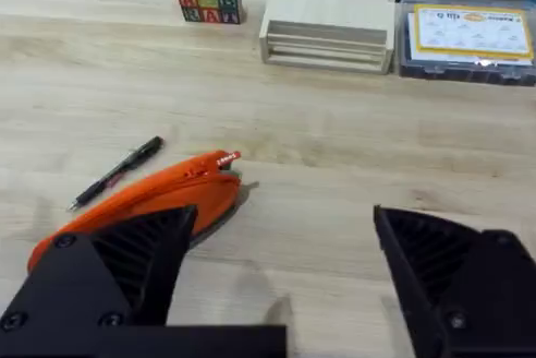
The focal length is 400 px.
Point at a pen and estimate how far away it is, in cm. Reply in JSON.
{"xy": [149, 148], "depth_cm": 52.1}
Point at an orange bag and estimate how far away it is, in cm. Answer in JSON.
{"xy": [193, 183], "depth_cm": 41.3}
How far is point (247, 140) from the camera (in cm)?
53.4
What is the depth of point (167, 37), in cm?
62.1
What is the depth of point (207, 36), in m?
0.62
